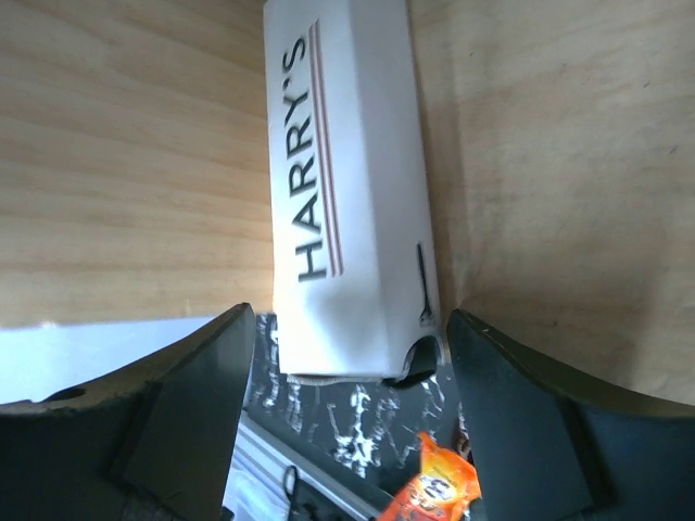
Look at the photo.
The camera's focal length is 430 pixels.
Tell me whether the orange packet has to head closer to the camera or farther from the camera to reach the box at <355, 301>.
closer
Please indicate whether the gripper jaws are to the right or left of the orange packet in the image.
left
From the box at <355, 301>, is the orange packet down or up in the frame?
down
